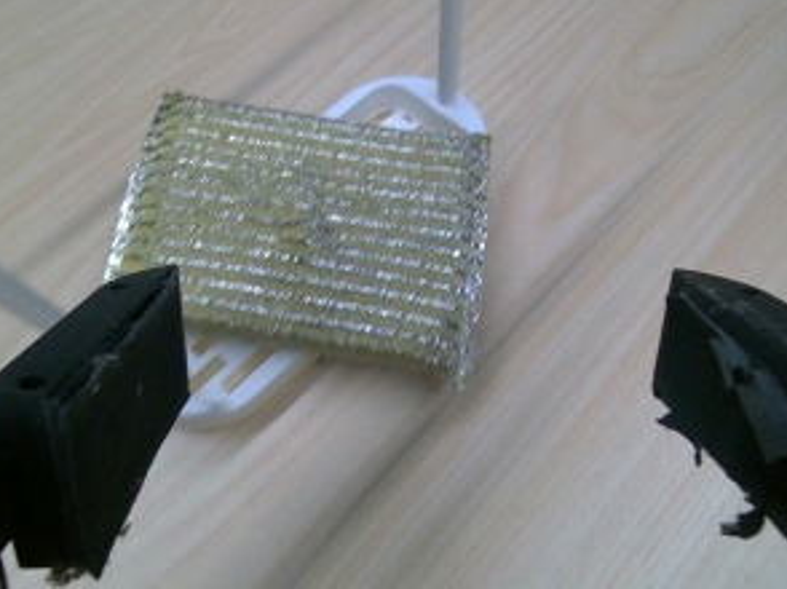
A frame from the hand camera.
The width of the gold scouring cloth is 8.1 cm.
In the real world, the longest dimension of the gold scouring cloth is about 12.6 cm.
